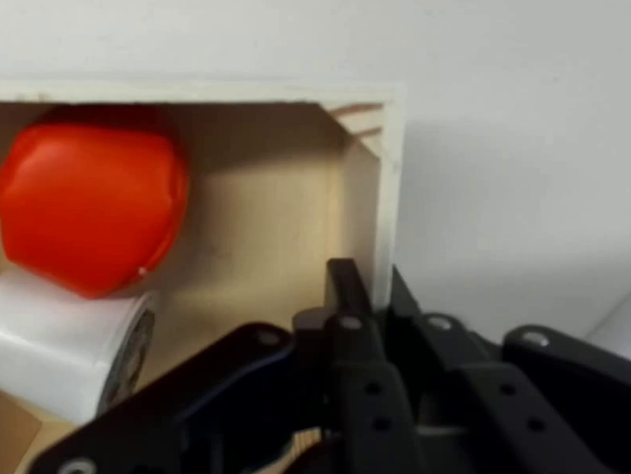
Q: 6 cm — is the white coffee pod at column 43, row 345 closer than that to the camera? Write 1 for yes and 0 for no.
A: 0
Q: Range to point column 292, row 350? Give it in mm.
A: 119 mm
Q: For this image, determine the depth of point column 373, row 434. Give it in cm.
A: 8.8 cm
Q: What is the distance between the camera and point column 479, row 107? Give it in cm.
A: 25.6 cm
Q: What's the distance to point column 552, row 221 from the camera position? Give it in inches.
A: 11.1 in
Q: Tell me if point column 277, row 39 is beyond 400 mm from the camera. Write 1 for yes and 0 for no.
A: 0
